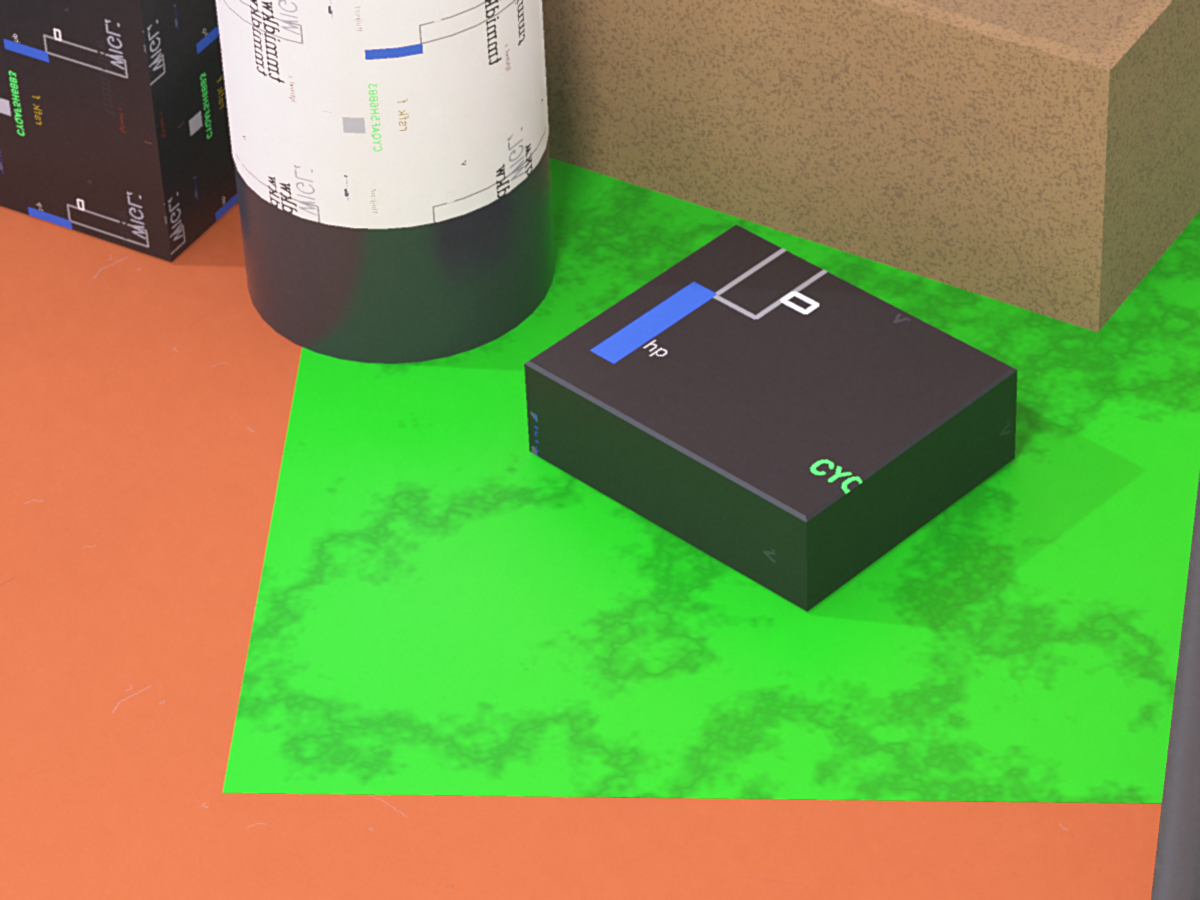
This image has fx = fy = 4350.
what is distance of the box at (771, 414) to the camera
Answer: about 97.7 centimetres
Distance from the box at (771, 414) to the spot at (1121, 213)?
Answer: about 11.1 centimetres
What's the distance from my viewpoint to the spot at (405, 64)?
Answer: about 98.9 centimetres
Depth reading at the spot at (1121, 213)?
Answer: about 103.1 centimetres
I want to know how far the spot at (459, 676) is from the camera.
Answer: about 95.3 centimetres
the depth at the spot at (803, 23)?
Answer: about 103.6 centimetres
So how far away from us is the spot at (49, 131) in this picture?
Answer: about 107.3 centimetres
